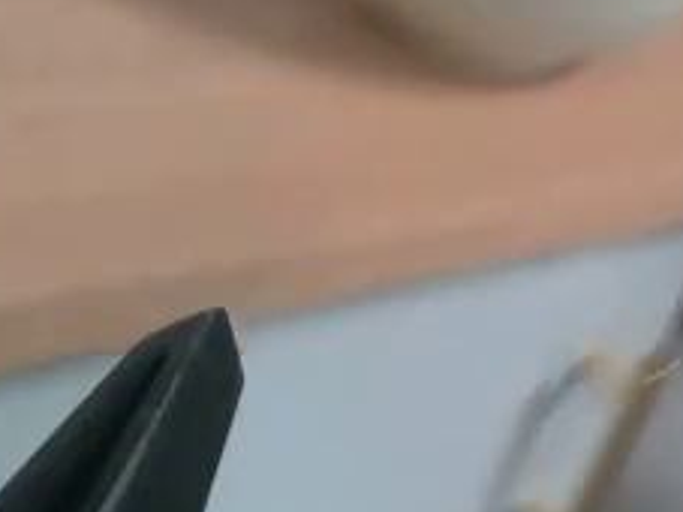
- depth of pixel (154, 176): 9.4 inches.
- Euclidean distance pixel (383, 474) to pixel (675, 115): 6.1 inches.
- farther of pixel (534, 356) and pixel (248, 52): Pixel (534, 356).
- pixel (302, 444) depth estimate: 11.9 inches.
- point-to-point distance pixel (458, 477)–pixel (154, 176): 7.4 inches.
- pixel (383, 474) distance from viewpoint: 13.3 inches.
- distance camera to pixel (675, 115): 12.3 inches.
- pixel (534, 356) / pixel (248, 52) distance: 5.4 inches.
